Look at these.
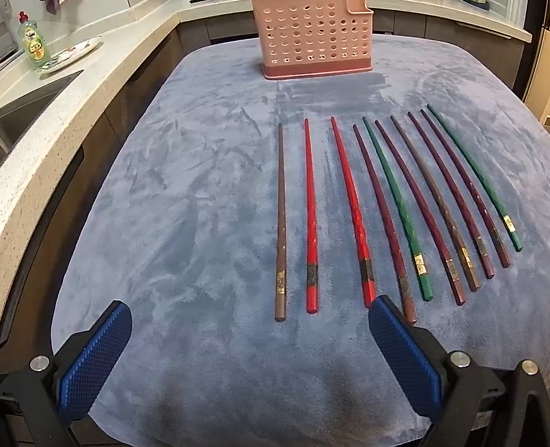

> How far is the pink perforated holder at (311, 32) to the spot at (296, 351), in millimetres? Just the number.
408
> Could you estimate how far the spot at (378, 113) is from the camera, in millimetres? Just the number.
343
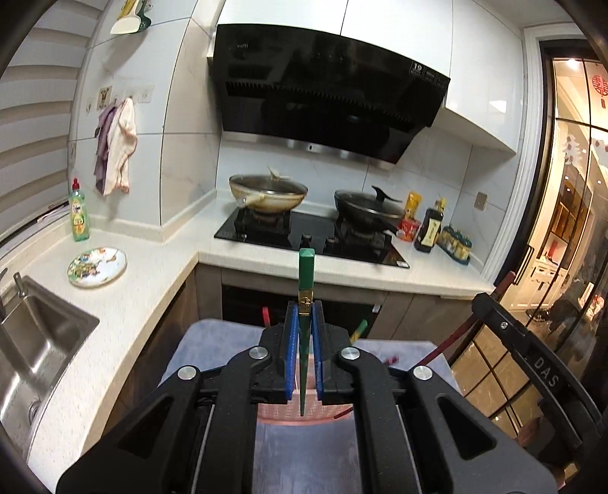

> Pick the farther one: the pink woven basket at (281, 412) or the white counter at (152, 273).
white counter
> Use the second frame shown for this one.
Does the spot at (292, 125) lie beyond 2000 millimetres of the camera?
no
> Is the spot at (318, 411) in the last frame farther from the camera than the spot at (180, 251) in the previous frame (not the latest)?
yes
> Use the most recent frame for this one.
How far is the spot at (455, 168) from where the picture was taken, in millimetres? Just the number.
1158
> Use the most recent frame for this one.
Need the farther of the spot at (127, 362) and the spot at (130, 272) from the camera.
spot at (130, 272)
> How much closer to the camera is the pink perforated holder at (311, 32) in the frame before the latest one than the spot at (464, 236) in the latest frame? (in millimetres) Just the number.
710
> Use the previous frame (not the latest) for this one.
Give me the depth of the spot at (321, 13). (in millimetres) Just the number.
336
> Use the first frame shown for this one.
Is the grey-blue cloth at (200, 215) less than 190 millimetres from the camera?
no
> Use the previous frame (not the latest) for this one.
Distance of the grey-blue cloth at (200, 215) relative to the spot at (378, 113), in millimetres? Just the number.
258
